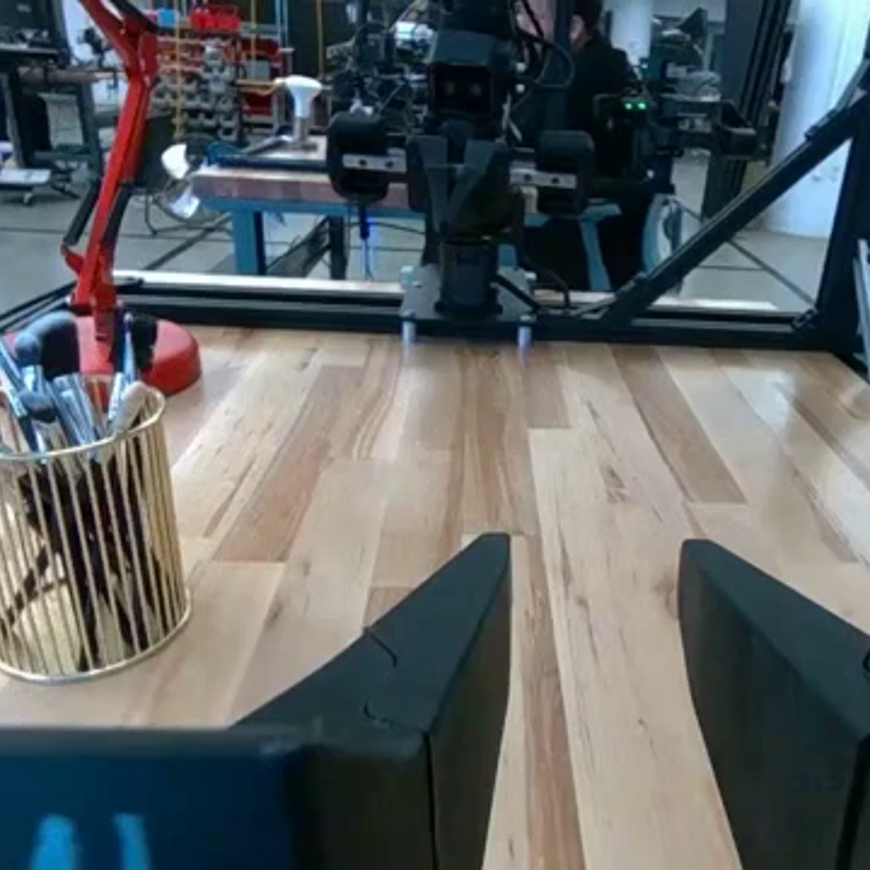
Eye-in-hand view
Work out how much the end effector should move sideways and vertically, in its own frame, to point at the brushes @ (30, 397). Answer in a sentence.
It's 200 mm to the left and 27 mm down.
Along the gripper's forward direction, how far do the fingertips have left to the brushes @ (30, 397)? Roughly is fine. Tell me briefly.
179 mm ahead.
